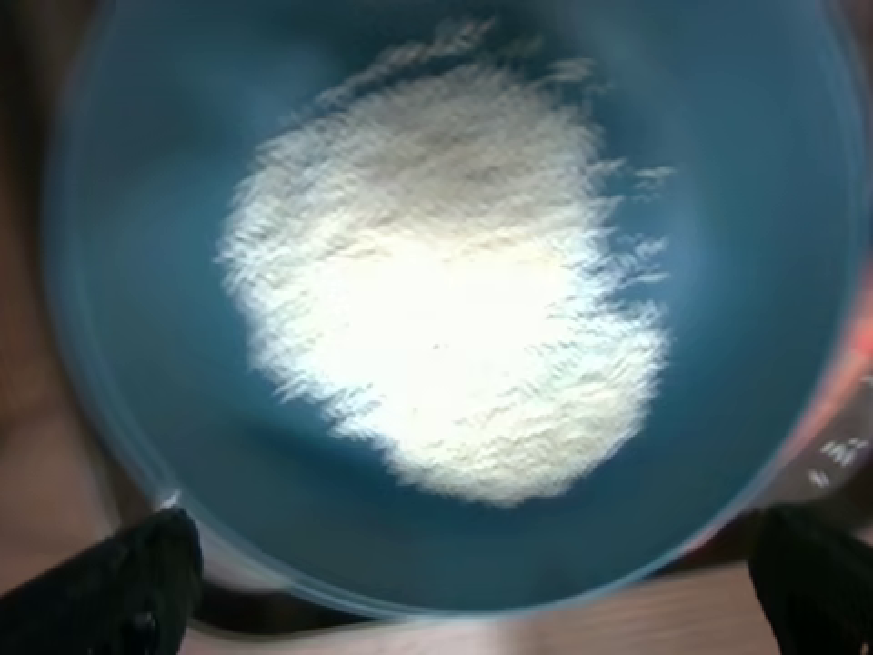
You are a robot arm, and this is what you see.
fingertip offset to the white rice @ <426, 275> (cm; positive means right and down and forward) = (-1, -1, 10)
